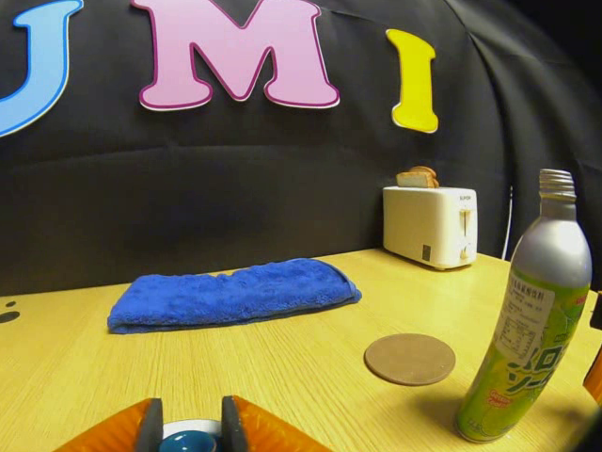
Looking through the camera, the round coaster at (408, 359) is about 0.270 m away.
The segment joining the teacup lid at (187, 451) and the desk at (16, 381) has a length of 0.263 m.
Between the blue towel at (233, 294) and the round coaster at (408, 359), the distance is 0.258 m.
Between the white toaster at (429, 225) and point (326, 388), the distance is 0.436 m.
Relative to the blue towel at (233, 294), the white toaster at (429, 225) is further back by 0.157 m.
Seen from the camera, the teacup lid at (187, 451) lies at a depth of 0.086 m.
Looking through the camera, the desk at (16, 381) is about 0.163 m away.
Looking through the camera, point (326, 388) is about 0.231 m away.
